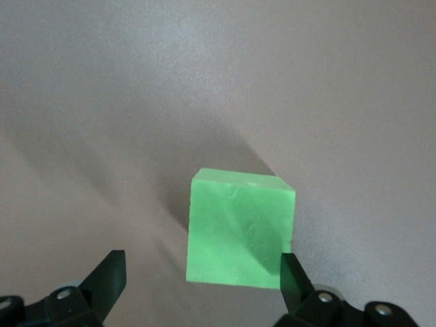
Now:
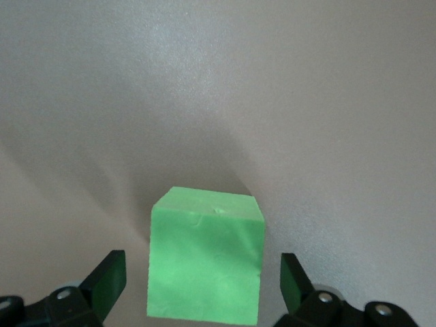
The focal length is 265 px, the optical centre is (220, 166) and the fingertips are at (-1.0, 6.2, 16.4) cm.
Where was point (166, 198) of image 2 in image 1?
[201, 174]
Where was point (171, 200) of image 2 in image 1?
[206, 176]
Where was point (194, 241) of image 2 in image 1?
[230, 210]
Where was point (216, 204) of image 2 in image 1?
[247, 180]
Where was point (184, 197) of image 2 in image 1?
[216, 175]
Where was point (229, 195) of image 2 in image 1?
[254, 174]
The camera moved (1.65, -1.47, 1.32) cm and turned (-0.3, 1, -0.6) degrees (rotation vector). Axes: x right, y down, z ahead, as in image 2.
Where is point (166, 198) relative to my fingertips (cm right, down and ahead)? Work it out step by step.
In image 1: (201, 174)
Lens distortion: small
With the camera's turn undone = (201, 174) rotated by (0.3, -1, 0.6) degrees = (196, 172)
Parallax in x = 196 - 166 = 30 px
Pixels from centre = 196 - 220 = -24 px
Depth = (focal length · move right - pixels from centre · move ahead) / parallax = (265 · 1.65 - (-24) · 1.32) / 30 = (437.25 - (-31.68)) / 30 = 468.93 / 30 = 15.6 cm
Right of the camera = (x - centre x) · depth / focal length = (166 - 220) · 15.6 / 265 = -3.2 cm
Down from the camera = (y - centre y) · depth / focal length = (198 - 166) · 15.6 / 265 = 1.9 cm
Offset = (right, down, depth) - fingertips = (-3.2, 1.9, 15.6) - (-1.0, 6.2, 16.4) = (-2.2, -4.3, -0.8) cm
Would the fingertips close on that exact spot? no
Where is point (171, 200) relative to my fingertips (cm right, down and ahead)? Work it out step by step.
In image 1: (206, 176)
Lens distortion: small
With the camera's turn undone = (206, 176) rotated by (0.3, -1, 0.6) degrees = (201, 174)
Parallax in x = 201 - 171 = 30 px
Pixels from centre = 201 - 220 = -19 px
Depth = (focal length · move right - pixels from centre · move ahead) / parallax = (265 · 1.65 - (-19) · 1.32) / 30 = (437.25 - (-25.08)) / 30 = 462.33 / 30 = 15.4 cm
Right of the camera = (x - centre x) · depth / focal length = (171 - 220) · 15.4 / 265 = -2.8 cm
Down from the camera = (y - centre y) · depth / focal length = (200 - 166) · 15.4 / 265 = 2.0 cm
Offset = (right, down, depth) - fingertips = (-2.8, 2.0, 15.4) - (-1.0, 6.2, 16.4) = (-1.8, -4.2, -1.0) cm
Would the fingertips close on that exact spot? no
